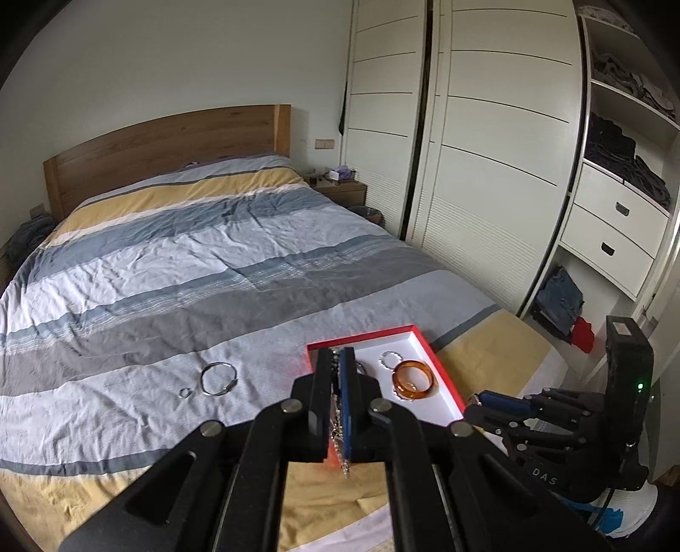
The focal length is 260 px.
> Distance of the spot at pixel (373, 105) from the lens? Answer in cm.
~151.6 cm.
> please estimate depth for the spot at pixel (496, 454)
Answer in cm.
~4.9 cm.
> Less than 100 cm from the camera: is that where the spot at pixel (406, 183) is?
No.
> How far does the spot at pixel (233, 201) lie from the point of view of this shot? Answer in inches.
~43.9 in.
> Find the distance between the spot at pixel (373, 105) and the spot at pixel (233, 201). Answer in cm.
~122.4 cm.
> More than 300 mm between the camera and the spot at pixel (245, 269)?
Yes.
